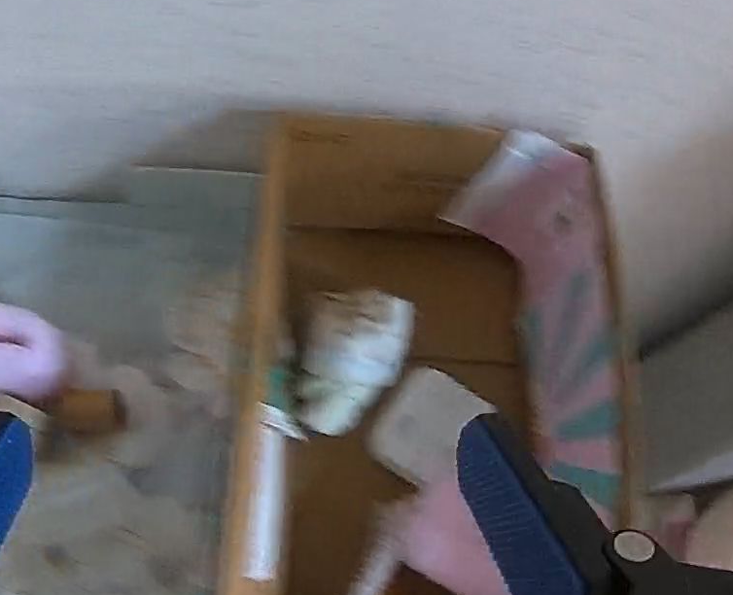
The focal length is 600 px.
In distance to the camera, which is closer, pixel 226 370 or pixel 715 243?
pixel 226 370

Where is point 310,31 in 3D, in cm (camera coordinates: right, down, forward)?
(-2.2, -12.2, 25.4)

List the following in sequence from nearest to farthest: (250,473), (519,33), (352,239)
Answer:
1. (250,473)
2. (519,33)
3. (352,239)

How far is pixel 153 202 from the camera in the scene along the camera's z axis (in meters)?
0.34

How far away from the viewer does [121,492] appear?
0.27 m

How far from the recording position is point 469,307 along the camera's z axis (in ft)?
1.11

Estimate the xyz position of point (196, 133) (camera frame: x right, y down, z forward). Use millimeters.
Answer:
(-91, -89, 304)

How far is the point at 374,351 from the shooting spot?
285 millimetres

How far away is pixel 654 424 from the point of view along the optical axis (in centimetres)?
48.3

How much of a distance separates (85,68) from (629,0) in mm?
273

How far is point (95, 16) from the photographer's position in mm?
226

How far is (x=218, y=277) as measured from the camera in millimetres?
329

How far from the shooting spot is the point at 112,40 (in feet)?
0.79

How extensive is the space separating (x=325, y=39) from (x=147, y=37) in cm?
8.4

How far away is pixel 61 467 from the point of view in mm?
271

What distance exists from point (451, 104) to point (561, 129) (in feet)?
0.22

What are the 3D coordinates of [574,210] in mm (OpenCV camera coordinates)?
(107, -42, 288)

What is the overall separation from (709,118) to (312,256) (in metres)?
0.26

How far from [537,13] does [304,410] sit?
224 mm

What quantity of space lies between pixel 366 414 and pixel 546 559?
226 millimetres

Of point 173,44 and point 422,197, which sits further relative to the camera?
point 422,197

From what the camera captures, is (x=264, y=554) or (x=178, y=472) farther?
(x=178, y=472)

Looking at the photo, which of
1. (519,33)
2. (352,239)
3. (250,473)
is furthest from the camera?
(352,239)
